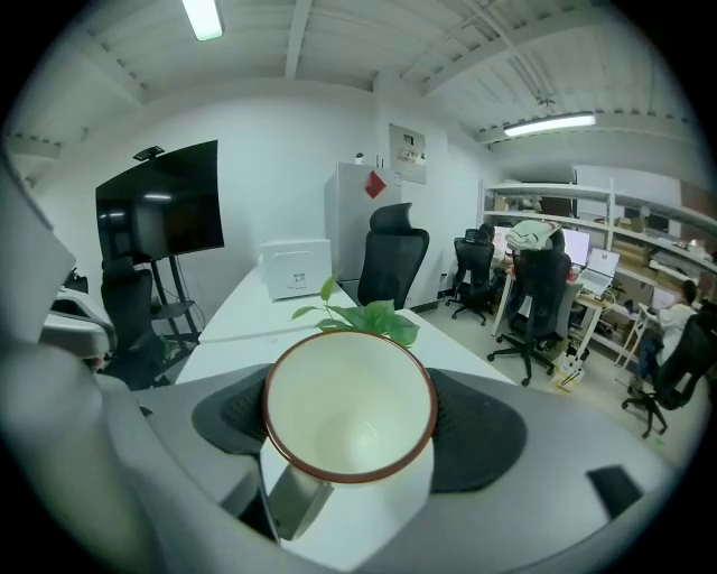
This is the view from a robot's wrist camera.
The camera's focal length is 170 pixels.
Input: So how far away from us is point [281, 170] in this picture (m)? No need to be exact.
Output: around 1.3 meters
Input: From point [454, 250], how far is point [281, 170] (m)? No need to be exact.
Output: around 2.4 meters
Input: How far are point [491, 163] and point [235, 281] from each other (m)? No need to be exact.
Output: around 4.3 meters
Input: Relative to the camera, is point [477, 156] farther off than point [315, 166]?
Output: yes
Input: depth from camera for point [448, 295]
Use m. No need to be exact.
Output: around 2.5 meters
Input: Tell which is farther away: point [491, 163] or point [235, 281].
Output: point [491, 163]
